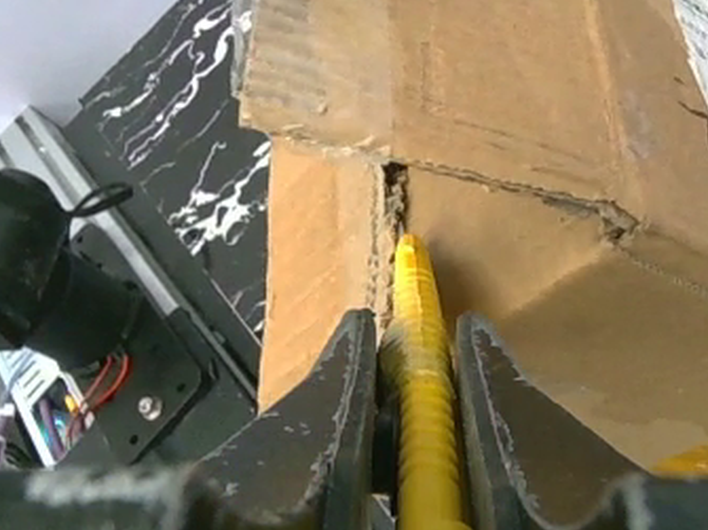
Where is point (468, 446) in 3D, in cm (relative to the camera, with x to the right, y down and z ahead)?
(1.4, 2.1, 9.8)

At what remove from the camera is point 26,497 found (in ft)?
0.12

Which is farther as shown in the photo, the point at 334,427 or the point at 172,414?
the point at 172,414

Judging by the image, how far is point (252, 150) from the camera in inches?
22.94

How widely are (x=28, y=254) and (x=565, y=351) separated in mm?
365

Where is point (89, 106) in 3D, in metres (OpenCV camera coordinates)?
(-0.225, -0.136, 0.723)

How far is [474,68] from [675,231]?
0.05m

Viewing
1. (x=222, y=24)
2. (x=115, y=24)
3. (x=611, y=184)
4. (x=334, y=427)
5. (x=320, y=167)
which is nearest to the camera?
(x=334, y=427)

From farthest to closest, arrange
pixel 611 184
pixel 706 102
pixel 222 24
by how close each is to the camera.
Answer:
pixel 222 24 > pixel 706 102 > pixel 611 184

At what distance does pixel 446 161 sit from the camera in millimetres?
135

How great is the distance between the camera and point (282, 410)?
101mm

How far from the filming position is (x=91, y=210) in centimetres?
55.2

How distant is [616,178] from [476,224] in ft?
0.15

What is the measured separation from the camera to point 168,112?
65.8 cm

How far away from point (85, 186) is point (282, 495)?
62.8cm

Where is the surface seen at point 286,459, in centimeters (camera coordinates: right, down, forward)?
(-0.7, 2.0, 8.6)

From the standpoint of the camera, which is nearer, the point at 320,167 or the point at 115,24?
the point at 320,167

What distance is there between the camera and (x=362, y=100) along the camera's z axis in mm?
136

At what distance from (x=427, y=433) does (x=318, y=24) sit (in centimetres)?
7.5

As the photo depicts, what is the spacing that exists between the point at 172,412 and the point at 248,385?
4.8cm

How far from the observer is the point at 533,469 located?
80mm

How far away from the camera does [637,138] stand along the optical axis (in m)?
0.17

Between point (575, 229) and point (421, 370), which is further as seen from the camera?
point (575, 229)
